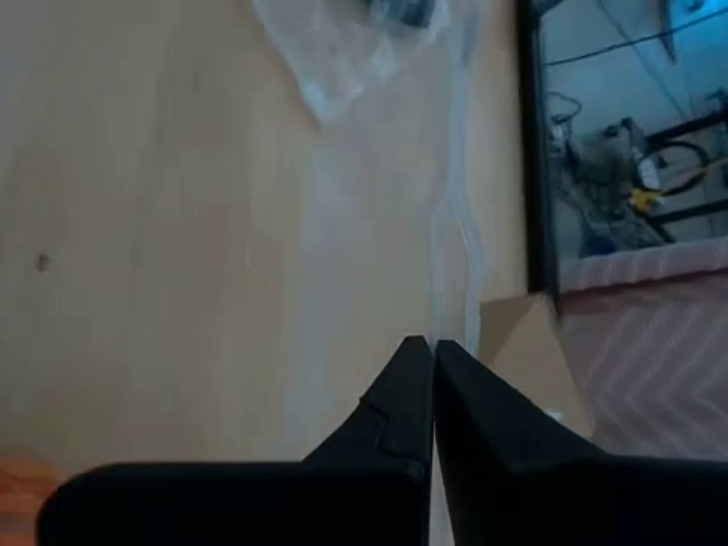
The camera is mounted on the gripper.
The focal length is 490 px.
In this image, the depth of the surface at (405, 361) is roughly 9.0 centimetres.
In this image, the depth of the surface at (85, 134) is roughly 18.9 centimetres.
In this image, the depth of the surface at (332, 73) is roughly 28.5 centimetres.
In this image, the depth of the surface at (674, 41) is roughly 386.4 centimetres.
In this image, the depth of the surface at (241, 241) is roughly 22.8 centimetres.
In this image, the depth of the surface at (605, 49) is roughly 290.6 centimetres.
